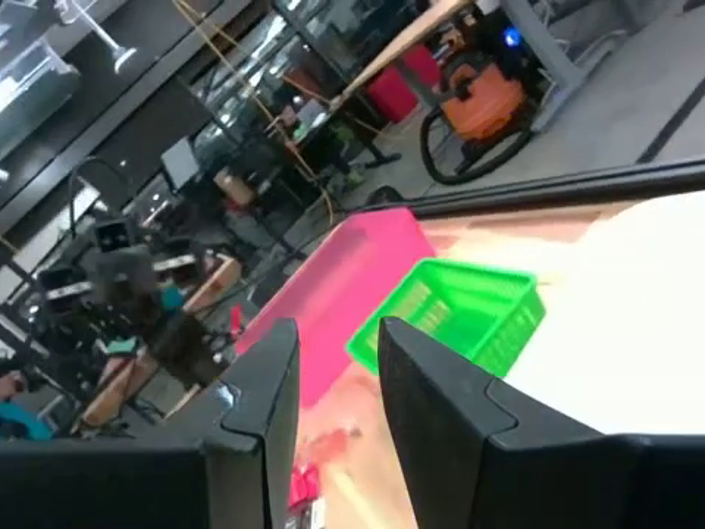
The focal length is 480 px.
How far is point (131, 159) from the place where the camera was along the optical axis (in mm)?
4214

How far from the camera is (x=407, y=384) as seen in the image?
0.087 metres

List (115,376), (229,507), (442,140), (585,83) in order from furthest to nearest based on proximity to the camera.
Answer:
1. (442,140)
2. (585,83)
3. (115,376)
4. (229,507)

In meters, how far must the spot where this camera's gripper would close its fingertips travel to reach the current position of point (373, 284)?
0.425

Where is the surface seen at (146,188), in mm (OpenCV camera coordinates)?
(-1908, -700, 4260)

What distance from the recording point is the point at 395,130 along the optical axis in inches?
196.40

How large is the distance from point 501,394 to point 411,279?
371mm

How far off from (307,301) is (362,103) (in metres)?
4.640

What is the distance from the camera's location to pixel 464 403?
0.227ft

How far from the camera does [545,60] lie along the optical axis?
283.5cm

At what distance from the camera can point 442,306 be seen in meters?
0.448

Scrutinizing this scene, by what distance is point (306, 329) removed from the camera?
504 millimetres

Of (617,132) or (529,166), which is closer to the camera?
(617,132)

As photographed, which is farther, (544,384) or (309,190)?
(309,190)

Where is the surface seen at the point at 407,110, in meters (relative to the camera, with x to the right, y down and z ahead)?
(0.565, -1.611, 5.103)

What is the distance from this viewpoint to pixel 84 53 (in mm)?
4036

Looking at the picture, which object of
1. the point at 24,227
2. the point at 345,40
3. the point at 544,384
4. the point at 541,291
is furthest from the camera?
the point at 345,40

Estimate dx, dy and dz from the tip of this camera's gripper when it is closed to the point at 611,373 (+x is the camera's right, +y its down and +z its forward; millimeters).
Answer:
(126, 35, 136)

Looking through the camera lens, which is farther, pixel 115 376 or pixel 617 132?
pixel 617 132

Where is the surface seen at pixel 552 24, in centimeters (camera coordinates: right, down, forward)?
(138.2, -166.8, 344.8)

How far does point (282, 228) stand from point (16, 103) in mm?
2554

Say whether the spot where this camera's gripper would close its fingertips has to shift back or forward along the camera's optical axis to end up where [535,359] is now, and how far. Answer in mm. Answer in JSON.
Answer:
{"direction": "forward", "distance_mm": 128}

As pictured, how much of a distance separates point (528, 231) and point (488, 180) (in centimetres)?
249.8

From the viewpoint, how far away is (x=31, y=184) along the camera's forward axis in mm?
3978

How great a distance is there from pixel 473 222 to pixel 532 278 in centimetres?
26.2

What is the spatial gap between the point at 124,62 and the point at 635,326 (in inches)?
191.01

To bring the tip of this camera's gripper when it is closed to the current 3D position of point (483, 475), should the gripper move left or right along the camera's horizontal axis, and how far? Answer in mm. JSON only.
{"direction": "right", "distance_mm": 17}
